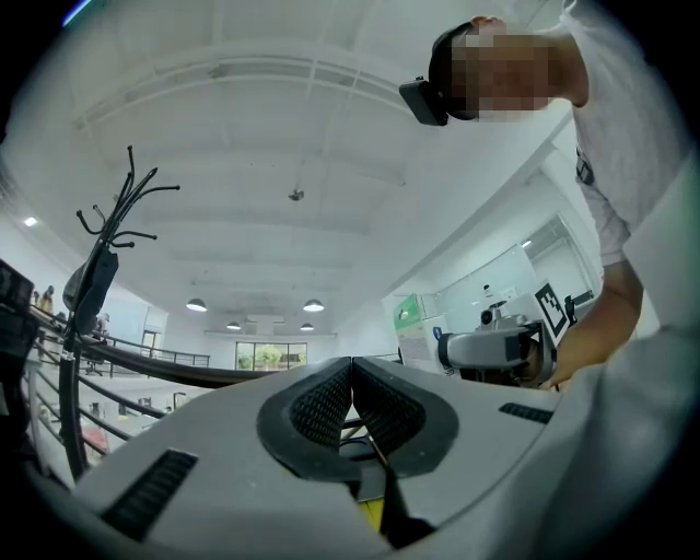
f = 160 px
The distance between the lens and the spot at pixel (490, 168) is 1.36 m.
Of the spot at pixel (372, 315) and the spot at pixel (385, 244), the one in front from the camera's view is the spot at pixel (385, 244).
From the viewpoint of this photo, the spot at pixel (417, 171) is 2.50 m away.
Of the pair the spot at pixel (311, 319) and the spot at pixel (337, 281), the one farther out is the spot at pixel (311, 319).
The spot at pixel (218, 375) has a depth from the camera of 0.46 m.
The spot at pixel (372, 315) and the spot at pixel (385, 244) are 2.20 m apart.
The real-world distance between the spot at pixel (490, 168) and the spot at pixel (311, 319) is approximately 8.02 m.
